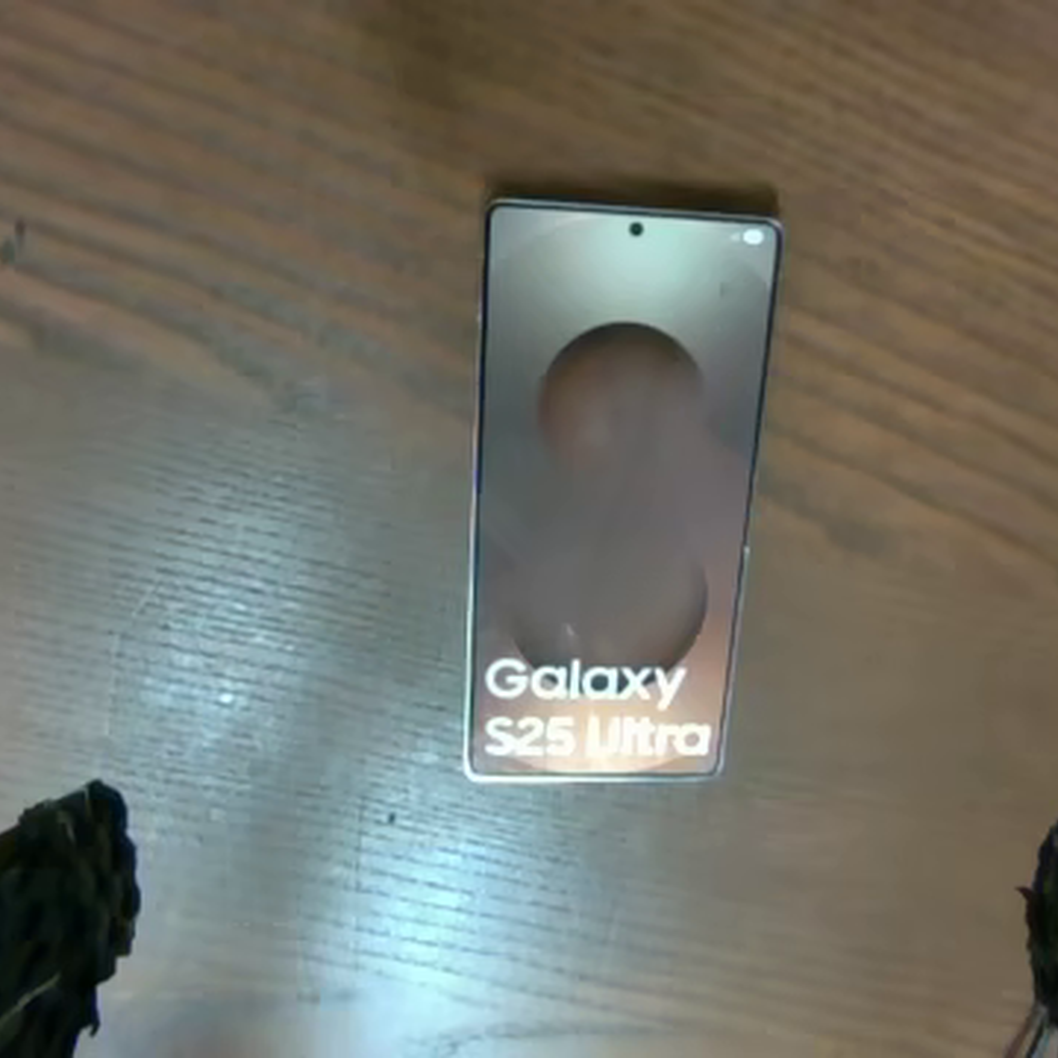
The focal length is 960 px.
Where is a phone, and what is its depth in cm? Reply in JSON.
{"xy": [627, 292], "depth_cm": 24.3}
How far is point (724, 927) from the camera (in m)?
0.320
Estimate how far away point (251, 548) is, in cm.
25.8
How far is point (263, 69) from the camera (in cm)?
22.4
